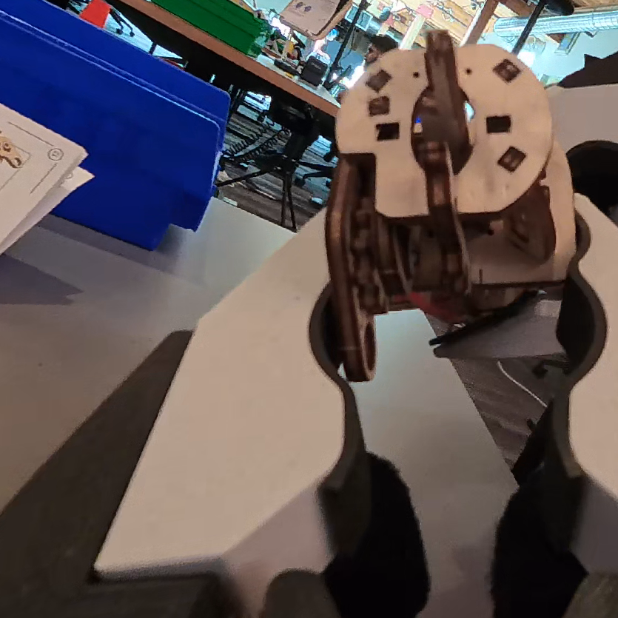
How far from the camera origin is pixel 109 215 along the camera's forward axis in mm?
437

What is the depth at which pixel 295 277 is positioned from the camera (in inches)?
4.30

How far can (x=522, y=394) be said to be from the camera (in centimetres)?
255.8

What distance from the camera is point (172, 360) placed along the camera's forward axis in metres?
0.10

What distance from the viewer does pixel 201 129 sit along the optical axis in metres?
0.41

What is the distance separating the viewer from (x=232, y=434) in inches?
3.25

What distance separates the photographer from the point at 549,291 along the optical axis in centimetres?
13.8

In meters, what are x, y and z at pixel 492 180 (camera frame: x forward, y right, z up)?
(0.084, 0.028, 0.019)

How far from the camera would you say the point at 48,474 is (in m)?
0.08

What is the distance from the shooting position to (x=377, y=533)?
0.868ft
